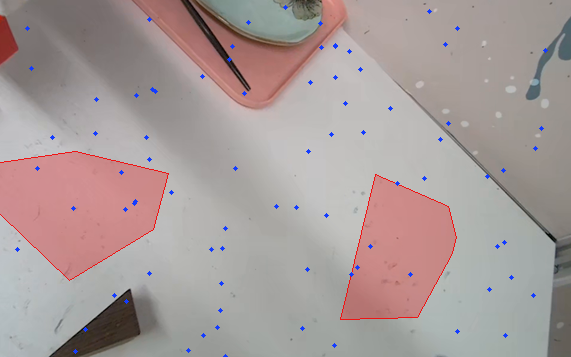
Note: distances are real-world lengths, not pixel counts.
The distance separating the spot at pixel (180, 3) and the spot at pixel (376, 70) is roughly 27.3 centimeters.
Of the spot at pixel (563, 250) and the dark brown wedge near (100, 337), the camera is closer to the dark brown wedge near (100, 337).
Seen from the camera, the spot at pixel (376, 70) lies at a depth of 55.3 centimeters.
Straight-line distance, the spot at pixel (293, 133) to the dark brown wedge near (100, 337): 26.0 centimeters.
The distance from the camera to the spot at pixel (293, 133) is 42.0 centimeters.
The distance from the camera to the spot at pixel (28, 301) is 23.4 centimeters.
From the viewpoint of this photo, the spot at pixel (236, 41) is 42.6 centimeters away.
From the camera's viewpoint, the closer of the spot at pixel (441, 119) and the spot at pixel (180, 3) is the spot at pixel (180, 3).
